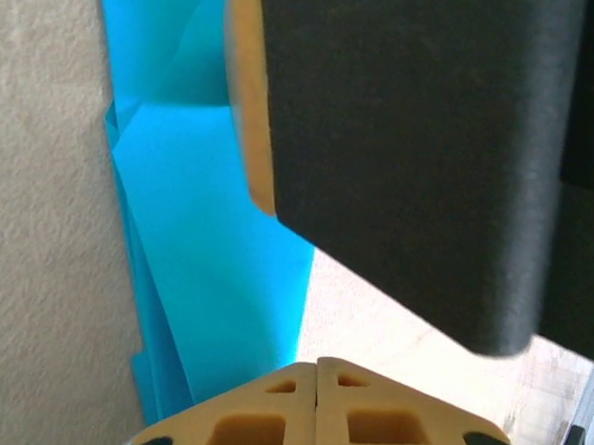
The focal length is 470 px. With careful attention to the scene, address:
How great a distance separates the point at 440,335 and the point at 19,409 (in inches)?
6.17

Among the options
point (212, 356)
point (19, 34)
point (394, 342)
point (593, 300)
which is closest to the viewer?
point (593, 300)

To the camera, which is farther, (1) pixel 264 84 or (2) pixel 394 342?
(2) pixel 394 342

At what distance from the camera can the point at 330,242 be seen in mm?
64

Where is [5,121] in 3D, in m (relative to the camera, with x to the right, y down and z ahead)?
(-0.043, -0.015, 0.069)

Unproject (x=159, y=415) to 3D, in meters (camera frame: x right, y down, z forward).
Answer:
(-0.028, 0.039, 0.094)

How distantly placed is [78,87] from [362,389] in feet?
0.224

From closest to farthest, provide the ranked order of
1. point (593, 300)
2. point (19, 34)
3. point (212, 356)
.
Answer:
point (593, 300), point (19, 34), point (212, 356)

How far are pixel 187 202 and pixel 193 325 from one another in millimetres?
25

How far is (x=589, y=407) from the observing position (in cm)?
48.7

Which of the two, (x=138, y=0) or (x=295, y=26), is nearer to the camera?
(x=295, y=26)

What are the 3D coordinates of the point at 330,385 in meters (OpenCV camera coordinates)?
(0.006, 0.028, 0.079)

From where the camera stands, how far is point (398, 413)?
72 millimetres

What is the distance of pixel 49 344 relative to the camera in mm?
78

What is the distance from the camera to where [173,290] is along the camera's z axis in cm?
9.2

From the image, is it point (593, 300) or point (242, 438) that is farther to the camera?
point (242, 438)

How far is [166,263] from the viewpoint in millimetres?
91

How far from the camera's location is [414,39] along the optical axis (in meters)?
0.045

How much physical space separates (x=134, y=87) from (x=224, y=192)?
27 mm

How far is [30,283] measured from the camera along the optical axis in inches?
2.94

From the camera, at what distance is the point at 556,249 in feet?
0.162

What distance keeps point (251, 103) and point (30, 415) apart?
6.2cm
